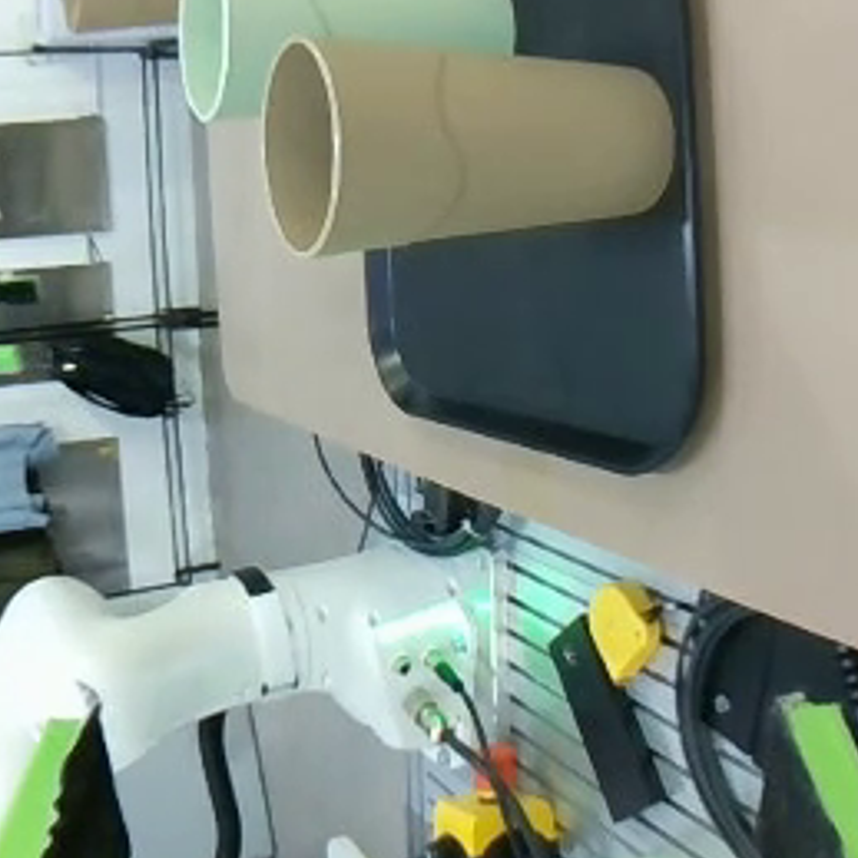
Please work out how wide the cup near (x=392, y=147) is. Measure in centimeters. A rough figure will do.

7 centimeters.

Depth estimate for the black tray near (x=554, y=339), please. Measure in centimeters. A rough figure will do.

60 centimeters.

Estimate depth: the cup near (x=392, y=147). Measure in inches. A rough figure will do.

17 inches.

